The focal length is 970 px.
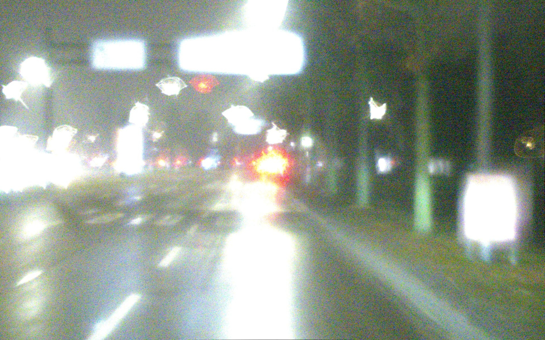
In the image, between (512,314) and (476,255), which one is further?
(476,255)

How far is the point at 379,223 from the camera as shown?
2196 centimetres

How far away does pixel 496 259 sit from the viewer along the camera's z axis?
13.4 metres

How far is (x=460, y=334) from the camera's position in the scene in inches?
332

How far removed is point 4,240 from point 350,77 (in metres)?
27.2

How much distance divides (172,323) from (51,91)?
3472 centimetres

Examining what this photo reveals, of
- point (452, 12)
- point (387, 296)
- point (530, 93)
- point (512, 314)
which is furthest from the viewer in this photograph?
point (530, 93)

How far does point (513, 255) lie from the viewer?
14.9 m

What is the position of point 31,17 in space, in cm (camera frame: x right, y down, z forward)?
(-1023, -634, 4168)

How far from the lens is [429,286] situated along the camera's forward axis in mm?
10932

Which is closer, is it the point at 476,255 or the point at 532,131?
the point at 476,255

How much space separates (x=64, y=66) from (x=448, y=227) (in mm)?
25708

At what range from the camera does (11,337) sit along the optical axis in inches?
328

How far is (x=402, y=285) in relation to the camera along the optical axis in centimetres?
1182

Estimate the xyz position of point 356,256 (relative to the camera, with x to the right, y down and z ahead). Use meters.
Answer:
(1.40, 1.48, 15.96)

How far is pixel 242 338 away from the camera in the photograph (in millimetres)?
42649

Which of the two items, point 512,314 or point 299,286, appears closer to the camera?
point 512,314

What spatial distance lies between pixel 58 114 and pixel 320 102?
13538mm

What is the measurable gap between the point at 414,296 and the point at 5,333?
459cm

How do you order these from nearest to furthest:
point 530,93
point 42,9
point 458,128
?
point 42,9
point 530,93
point 458,128

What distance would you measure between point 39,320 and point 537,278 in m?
5.99

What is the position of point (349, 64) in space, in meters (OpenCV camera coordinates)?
(3.08, -4.00, 38.12)

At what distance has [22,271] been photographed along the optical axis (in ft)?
43.0
